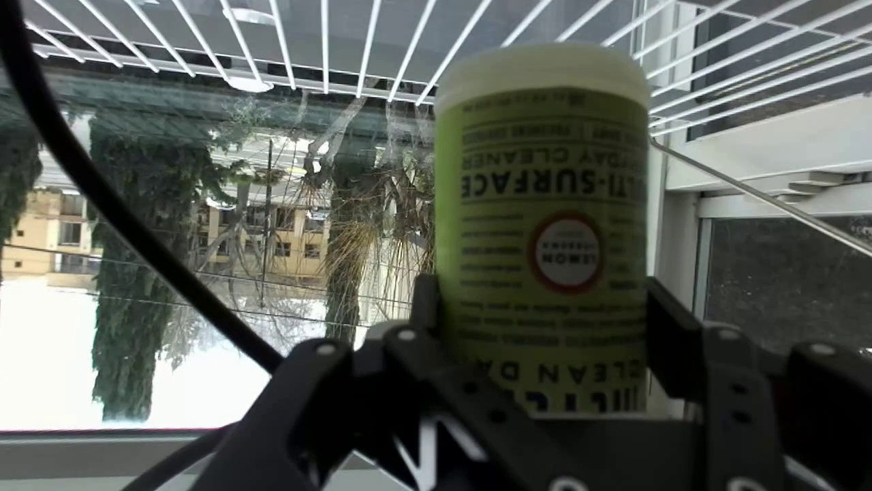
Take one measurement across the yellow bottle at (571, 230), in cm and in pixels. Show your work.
True size ~ 6.0 cm
Opposite edges: (435, 231), (647, 230)
Size in pixels = sqrt((647 - 435)**2 + (231 - 230)**2) = 212 px
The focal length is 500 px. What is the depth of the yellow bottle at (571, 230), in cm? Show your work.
Depth = focal length * true size / size in pixels = 500 * 6.0 / 212 = 14.2 cm
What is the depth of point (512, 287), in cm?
12.9
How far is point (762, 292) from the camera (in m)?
0.445
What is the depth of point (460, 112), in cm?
14.0
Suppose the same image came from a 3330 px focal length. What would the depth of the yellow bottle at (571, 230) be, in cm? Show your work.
Depth = focal length * true size / size in pixels = 3330 * 6.0 / 212 = 94.2 cm
